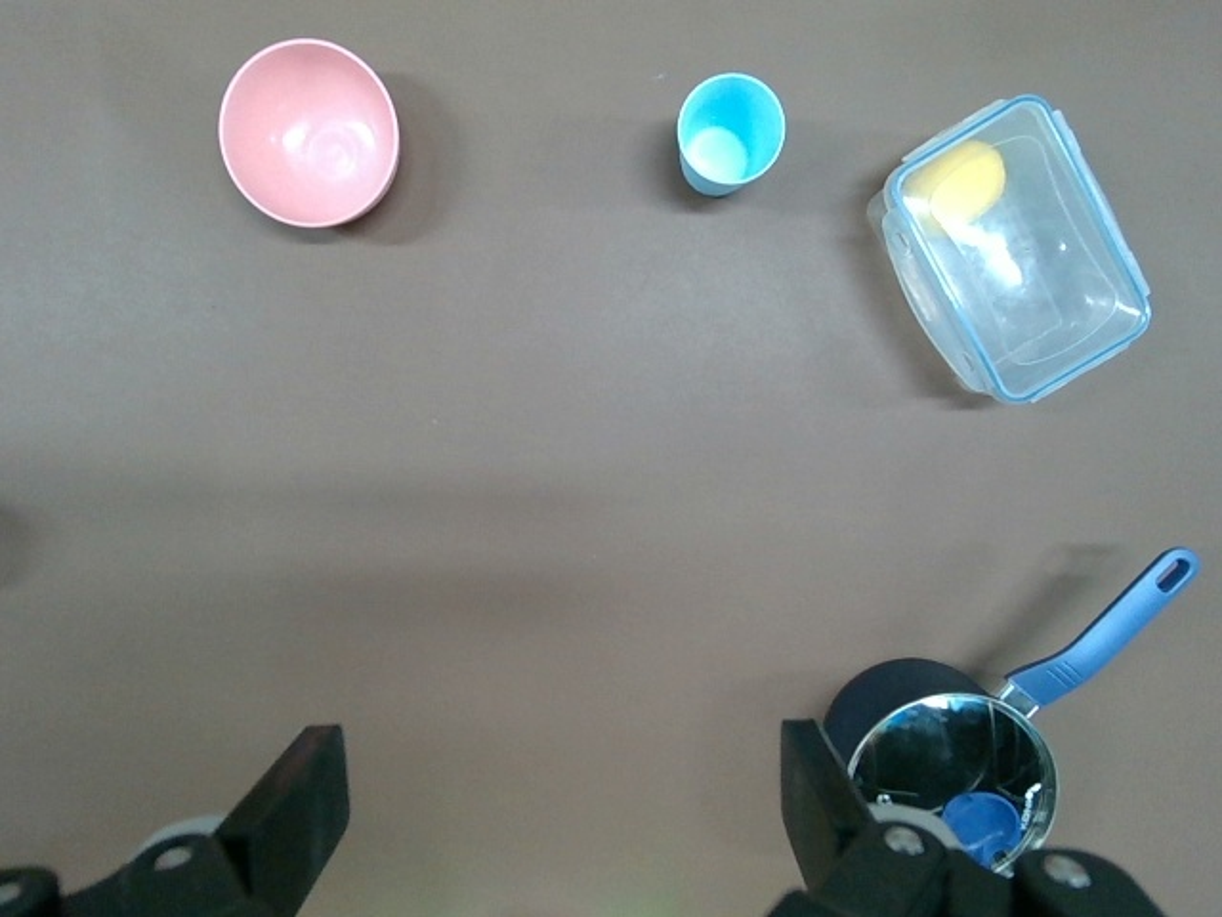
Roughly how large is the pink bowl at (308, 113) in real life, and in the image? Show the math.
Physical size ≈ 13.5 cm
Opposite edges: (309, 39), (309, 226)
Size in pixels = 226 - 39 = 187 px
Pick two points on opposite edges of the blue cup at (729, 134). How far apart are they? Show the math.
Physical size ≈ 8.0 cm
Opposite edges: (678, 134), (783, 134)
Size in pixels = 783 - 678 = 105 px
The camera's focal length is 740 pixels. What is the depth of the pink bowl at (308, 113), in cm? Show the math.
Distance = focal length × physical size / size in pixels = 740 × 13.5 / 187 = 53.4 cm
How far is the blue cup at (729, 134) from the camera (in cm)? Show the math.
Distance = focal length × physical size / size in pixels = 740 × 8.0 / 105 = 56.4 cm
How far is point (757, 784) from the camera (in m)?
0.67
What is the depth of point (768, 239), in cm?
60.8
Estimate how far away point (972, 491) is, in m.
0.63
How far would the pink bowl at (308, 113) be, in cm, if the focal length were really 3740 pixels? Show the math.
Distance = focal length × physical size / size in pixels = 3740 × 13.5 / 187 = 270.0 cm
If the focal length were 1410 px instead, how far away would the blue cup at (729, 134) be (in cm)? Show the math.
Distance = focal length × physical size / size in pixels = 1410 × 8.0 / 105 = 107.4 cm
